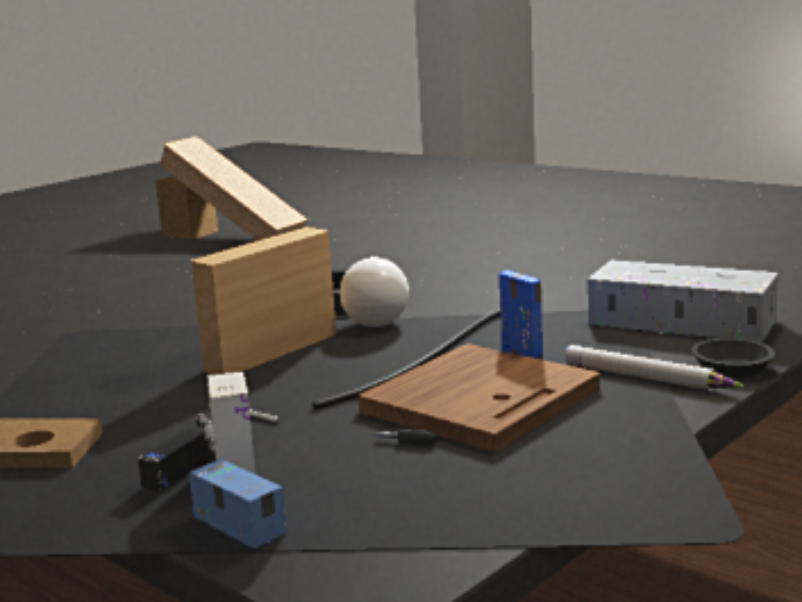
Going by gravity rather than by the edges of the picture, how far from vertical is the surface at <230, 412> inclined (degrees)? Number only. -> 0
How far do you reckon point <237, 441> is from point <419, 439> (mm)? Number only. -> 133
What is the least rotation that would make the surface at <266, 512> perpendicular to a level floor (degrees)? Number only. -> 0
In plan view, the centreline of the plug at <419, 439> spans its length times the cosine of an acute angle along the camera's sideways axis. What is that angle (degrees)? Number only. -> 17
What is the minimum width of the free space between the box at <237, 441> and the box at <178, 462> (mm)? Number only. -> 6
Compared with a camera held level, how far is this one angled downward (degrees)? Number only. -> 17
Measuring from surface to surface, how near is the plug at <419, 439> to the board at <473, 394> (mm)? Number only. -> 11
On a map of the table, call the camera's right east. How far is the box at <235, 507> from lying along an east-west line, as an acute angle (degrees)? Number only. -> 44
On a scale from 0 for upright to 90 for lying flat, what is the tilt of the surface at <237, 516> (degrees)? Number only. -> 0
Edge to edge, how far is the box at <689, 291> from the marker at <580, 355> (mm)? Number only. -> 95
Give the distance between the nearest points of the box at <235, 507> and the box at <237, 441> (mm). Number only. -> 30
